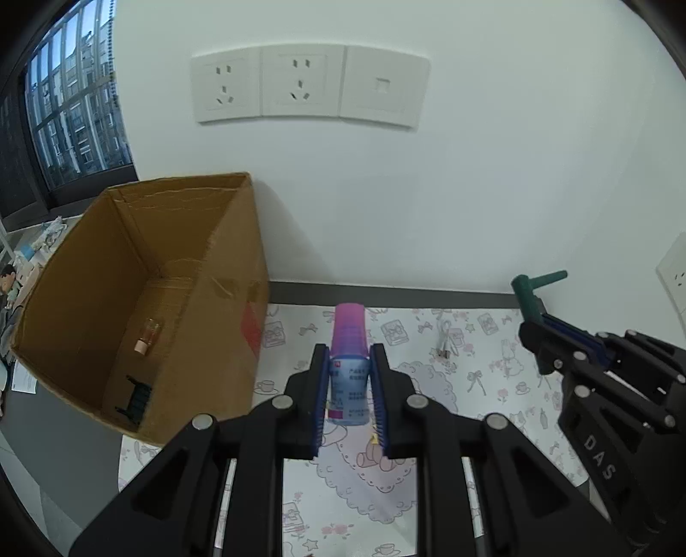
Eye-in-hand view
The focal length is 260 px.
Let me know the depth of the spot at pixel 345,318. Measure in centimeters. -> ~12.6 cm
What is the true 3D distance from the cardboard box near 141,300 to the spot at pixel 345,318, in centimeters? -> ~46.5 cm
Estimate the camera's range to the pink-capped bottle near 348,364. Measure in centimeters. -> ~11.0 cm
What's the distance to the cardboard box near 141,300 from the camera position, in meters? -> ~0.381 m
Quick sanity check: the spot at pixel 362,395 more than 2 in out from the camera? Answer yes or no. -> Yes
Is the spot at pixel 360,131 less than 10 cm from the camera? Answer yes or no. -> No
